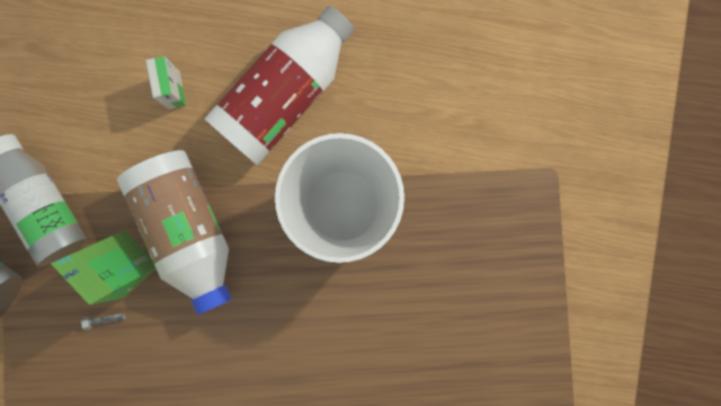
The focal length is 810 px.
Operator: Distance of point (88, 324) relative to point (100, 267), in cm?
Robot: 7.0
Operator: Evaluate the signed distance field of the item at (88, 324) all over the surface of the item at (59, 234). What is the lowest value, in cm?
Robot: 5.2
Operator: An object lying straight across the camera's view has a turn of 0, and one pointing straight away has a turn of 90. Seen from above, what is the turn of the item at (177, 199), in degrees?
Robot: 65
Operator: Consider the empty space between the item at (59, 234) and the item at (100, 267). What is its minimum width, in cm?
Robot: 1.3
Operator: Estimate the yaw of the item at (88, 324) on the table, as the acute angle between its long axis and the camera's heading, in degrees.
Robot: 80
